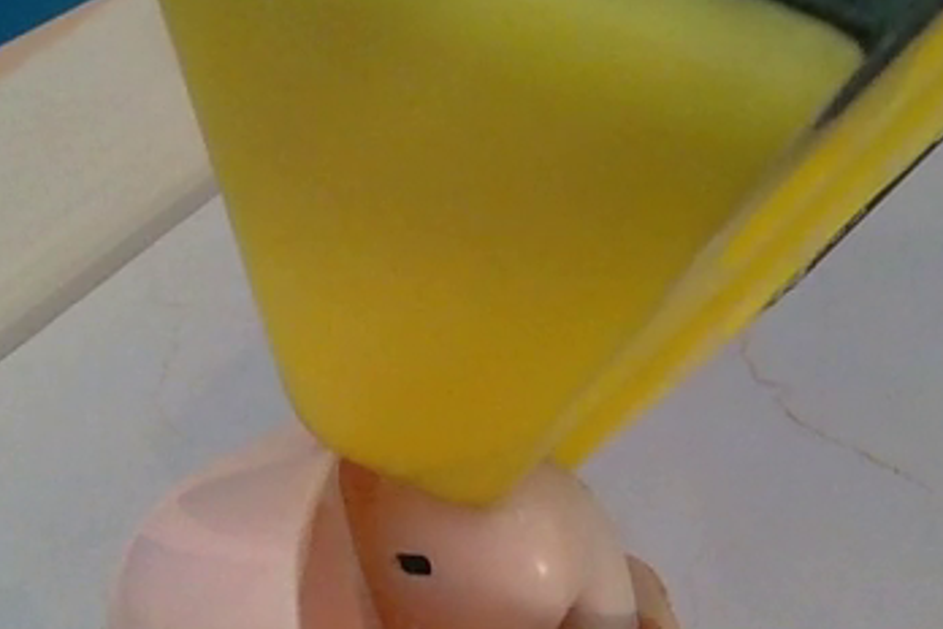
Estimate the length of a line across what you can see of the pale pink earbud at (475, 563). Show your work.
Actual span ≈ 1.7 cm
Opposite edges: (365, 572), (622, 553)
Span in the image = √((622 - 365)² + (572 - 553)²) = 258 px
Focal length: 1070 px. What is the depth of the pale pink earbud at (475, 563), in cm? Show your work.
Depth = focal length · actual span / span in the image = 1070 · 1.7 / 258 = 7.1 cm
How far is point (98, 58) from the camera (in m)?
0.648
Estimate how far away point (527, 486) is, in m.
0.069
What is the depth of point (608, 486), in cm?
37.5
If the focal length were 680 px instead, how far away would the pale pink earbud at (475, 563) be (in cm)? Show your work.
Depth = focal length · actual span / span in the image = 680 · 1.7 / 258 = 4.5 cm
